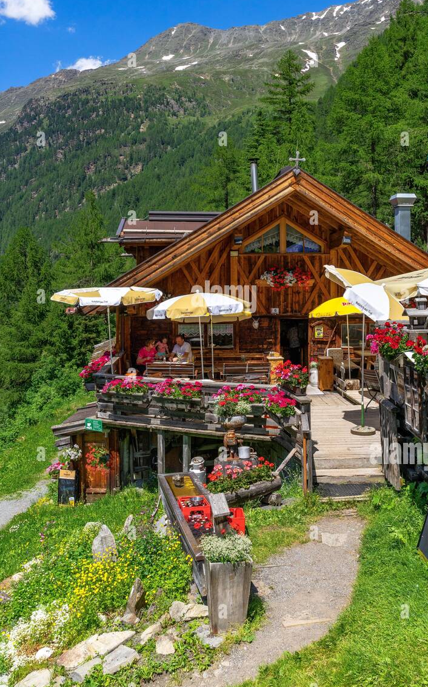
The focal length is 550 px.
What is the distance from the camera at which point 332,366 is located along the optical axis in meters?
17.7

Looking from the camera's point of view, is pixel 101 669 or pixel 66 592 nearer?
pixel 101 669

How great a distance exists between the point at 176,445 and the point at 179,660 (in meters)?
10.5

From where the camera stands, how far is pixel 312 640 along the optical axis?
6.79 metres

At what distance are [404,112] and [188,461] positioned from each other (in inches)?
976

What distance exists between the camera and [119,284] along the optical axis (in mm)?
15706

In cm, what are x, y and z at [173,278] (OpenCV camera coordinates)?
(-124, -200, 1676)

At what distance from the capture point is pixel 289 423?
12101 mm

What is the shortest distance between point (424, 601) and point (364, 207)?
29.4 metres

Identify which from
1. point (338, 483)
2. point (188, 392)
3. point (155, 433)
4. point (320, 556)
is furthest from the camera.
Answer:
point (155, 433)

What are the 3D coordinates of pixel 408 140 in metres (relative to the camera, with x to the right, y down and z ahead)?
(9.11, -9.54, 25.09)

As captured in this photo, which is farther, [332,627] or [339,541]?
[339,541]

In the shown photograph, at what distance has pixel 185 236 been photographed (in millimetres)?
15772

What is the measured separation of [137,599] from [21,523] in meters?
10.2

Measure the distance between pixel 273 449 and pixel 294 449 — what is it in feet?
8.74

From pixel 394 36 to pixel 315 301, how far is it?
1176 inches

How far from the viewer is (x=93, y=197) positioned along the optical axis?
41.4m

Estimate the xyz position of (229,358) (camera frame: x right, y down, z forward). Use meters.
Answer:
(0.50, 0.49, 17.55)

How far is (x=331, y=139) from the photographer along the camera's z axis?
210 feet

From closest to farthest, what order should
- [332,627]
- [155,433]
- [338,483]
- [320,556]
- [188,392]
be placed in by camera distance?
1. [332,627]
2. [320,556]
3. [338,483]
4. [188,392]
5. [155,433]

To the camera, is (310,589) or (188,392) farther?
(188,392)

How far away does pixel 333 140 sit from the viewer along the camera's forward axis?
6372 cm

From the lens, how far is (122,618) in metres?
8.40
